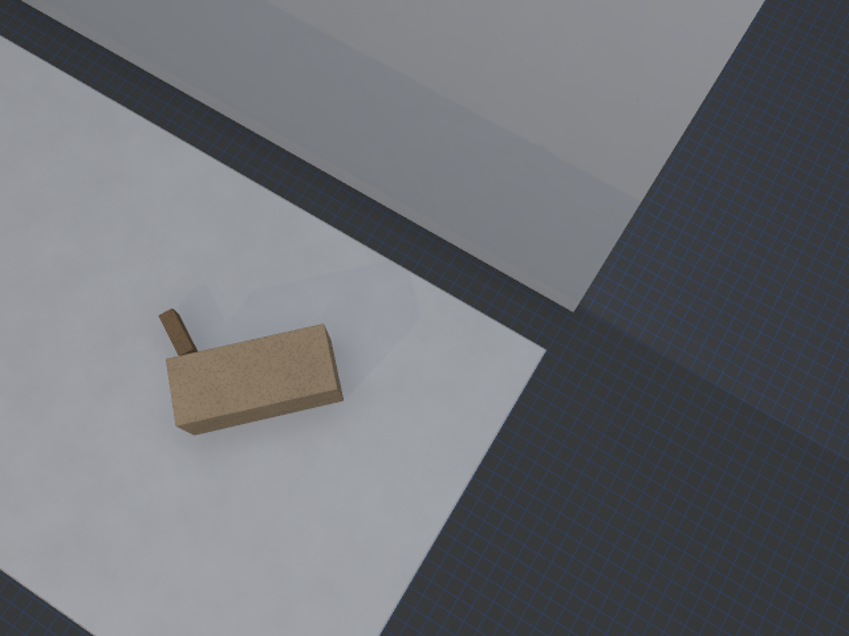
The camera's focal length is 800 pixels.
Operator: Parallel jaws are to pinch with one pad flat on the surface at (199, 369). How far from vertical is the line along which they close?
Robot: 0 deg
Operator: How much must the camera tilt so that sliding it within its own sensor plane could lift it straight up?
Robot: 74 deg
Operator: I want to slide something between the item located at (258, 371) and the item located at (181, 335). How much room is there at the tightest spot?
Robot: 1.2 cm
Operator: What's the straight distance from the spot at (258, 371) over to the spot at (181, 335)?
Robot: 11.5 cm
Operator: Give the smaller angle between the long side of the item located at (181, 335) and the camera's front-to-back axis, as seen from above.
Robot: 30 deg
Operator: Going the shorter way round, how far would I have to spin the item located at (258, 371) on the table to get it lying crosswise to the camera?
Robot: 13 deg
